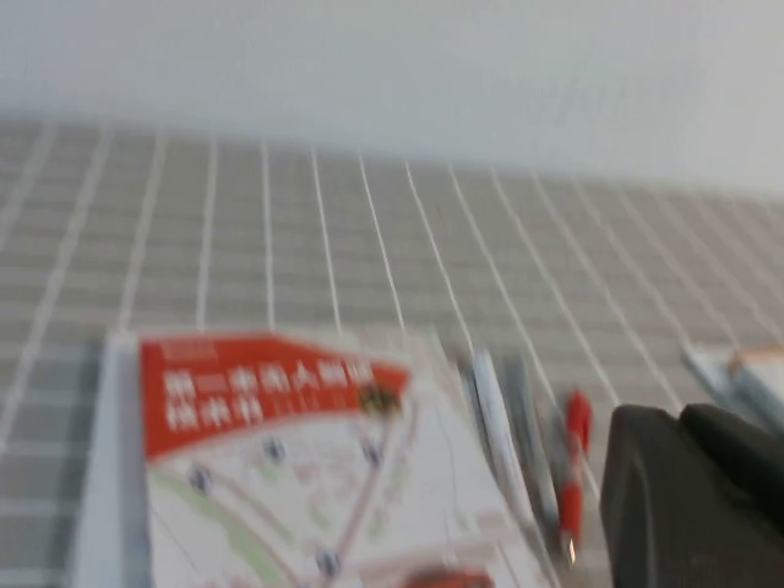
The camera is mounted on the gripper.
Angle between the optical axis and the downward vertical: 55°
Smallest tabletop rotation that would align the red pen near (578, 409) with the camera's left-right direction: 75°
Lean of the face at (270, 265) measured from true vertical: 90°
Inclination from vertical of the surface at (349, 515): 90°
